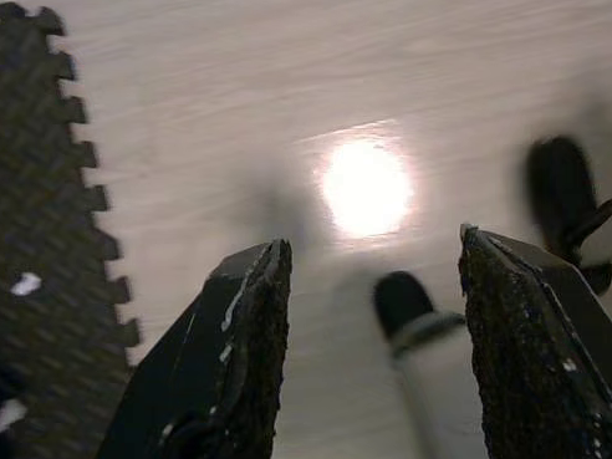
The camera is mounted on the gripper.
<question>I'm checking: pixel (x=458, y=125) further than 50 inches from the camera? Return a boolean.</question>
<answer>false</answer>
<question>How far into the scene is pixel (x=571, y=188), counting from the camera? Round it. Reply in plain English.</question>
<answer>Pixel (x=571, y=188) appears at a camera distance of 22 inches.</answer>
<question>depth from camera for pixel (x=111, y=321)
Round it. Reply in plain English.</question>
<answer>From the look of it, pixel (x=111, y=321) is 24 inches from the camera.</answer>
